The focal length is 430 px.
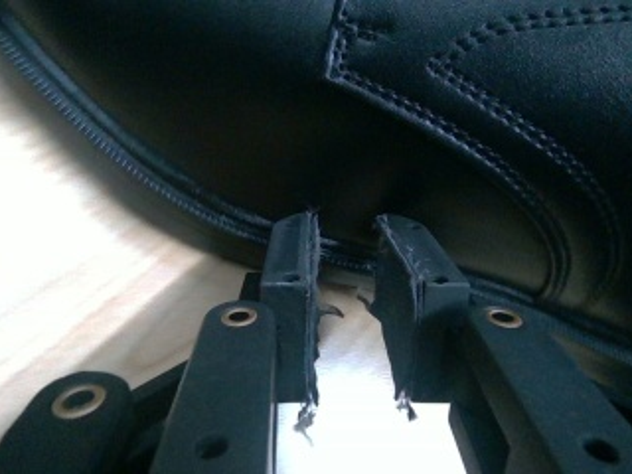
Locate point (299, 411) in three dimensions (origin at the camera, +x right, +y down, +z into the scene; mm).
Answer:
(-4, 42, 104)

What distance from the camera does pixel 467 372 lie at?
73 millimetres

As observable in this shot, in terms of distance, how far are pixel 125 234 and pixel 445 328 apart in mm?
85

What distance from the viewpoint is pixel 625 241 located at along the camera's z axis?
87 millimetres

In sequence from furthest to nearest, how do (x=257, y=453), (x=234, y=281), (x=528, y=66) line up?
(x=234, y=281), (x=528, y=66), (x=257, y=453)

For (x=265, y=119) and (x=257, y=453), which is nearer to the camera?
(x=257, y=453)

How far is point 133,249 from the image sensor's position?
11.3cm

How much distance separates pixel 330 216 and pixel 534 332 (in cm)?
5.1

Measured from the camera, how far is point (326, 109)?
0.103 metres

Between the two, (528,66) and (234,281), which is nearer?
(528,66)

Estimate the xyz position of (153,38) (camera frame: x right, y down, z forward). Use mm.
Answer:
(-40, -49, 105)

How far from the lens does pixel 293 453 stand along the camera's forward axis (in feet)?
0.322

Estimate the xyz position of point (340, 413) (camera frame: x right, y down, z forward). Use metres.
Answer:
(0.006, 0.047, 0.114)

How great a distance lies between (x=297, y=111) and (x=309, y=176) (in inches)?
0.77

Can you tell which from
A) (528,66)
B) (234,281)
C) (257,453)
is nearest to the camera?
(257,453)

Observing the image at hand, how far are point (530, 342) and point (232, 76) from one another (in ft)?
0.273

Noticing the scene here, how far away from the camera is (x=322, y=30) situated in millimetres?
84

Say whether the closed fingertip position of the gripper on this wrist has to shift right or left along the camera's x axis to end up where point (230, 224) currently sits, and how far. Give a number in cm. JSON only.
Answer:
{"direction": "left", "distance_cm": 2.7}

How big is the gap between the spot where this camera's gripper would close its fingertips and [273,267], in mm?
38

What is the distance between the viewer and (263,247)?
0.330ft

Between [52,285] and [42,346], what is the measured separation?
0.015 m

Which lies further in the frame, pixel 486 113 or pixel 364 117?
pixel 364 117

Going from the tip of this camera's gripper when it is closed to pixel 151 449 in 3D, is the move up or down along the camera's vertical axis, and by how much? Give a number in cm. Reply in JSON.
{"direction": "down", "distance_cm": 2.3}

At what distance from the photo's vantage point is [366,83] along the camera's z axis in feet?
0.291

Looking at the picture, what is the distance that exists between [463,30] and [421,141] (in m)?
0.022

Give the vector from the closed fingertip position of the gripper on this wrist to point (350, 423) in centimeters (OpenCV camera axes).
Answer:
(0.2, 4.2, 0.1)

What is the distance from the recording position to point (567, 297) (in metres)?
0.096
